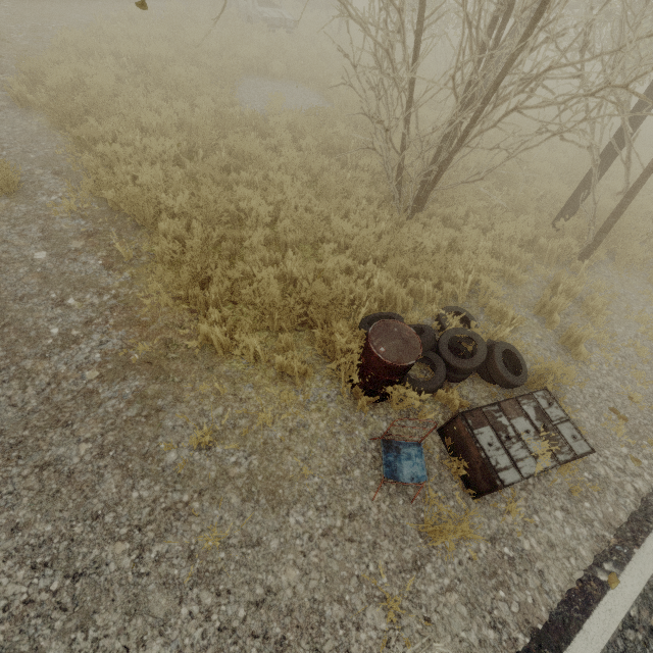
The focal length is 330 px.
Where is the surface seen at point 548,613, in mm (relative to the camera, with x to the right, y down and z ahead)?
(1947, 2521, 2865)

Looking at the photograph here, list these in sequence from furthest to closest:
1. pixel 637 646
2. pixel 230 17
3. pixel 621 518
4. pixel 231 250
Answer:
pixel 230 17
pixel 231 250
pixel 621 518
pixel 637 646

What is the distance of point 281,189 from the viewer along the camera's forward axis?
6.12 m

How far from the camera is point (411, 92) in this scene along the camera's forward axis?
16.3 ft

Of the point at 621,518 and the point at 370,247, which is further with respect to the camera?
the point at 370,247

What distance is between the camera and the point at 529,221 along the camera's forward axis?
716 centimetres

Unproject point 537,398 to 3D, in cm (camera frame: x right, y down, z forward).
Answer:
(239, 81, 370)

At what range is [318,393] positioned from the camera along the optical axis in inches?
151

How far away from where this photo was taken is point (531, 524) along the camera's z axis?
334 centimetres

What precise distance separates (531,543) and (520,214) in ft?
23.3

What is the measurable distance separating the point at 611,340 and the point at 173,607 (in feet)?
22.3

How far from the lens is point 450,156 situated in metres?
5.04

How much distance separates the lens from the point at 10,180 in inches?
202

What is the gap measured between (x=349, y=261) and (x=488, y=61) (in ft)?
11.0

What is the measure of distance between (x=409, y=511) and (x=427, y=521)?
185mm

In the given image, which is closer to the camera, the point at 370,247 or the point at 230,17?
the point at 370,247

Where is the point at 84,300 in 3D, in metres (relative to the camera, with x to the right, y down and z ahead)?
(-3.15, -0.34, 4.25)

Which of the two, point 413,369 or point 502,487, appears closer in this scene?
point 502,487

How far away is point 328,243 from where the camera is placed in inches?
227

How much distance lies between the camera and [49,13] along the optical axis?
10586 millimetres

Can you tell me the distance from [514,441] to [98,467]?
4010 mm

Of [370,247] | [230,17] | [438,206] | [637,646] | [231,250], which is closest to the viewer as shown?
[637,646]

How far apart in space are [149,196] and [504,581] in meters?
6.82
